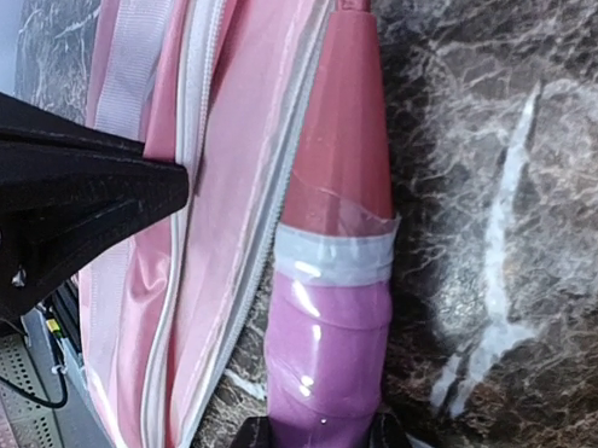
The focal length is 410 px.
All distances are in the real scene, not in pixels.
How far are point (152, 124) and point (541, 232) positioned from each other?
0.112 meters

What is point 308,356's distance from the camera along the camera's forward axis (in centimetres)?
7.6

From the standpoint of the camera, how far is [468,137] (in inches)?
2.92

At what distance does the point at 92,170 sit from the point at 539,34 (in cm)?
11.1

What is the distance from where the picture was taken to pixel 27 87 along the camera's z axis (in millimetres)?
380

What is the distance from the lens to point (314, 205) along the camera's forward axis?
0.073m

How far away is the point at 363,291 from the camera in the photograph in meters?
0.074

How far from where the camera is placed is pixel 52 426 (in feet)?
1.794

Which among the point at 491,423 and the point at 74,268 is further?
the point at 74,268

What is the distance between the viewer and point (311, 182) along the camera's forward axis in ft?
0.240

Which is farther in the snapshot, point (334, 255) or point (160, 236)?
point (160, 236)

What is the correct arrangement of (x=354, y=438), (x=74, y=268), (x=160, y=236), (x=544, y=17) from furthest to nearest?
(x=160, y=236) → (x=74, y=268) → (x=354, y=438) → (x=544, y=17)

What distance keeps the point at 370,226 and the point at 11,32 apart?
619 mm

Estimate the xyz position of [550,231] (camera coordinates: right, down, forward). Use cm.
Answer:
(4.5, 0.1, 6.5)

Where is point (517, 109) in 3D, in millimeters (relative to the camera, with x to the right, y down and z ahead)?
(40, -21, 66)

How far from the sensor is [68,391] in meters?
0.377

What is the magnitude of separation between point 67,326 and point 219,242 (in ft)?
0.947

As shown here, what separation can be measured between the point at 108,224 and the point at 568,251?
0.413 ft

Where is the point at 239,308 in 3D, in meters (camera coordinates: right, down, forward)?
(-0.019, 0.027, 0.128)

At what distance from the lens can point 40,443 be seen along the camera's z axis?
531 millimetres

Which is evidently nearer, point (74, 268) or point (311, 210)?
point (311, 210)

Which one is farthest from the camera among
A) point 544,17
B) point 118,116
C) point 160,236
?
point 118,116

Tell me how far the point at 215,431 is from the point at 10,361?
0.643 metres
